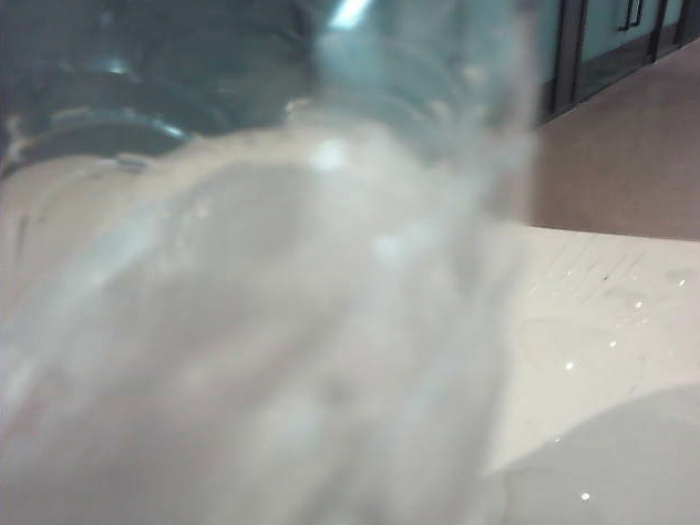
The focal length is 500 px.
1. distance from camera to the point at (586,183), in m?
Around 2.194 m.
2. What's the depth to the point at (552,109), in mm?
Around 3081 mm.
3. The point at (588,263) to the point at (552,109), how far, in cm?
Roughly 314.5 cm in a straight line.
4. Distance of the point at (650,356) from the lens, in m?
Maybe 0.222 m.
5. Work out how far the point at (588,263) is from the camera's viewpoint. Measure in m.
The camera is 0.289 m from the point at (588,263).
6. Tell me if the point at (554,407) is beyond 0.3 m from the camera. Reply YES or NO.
NO.
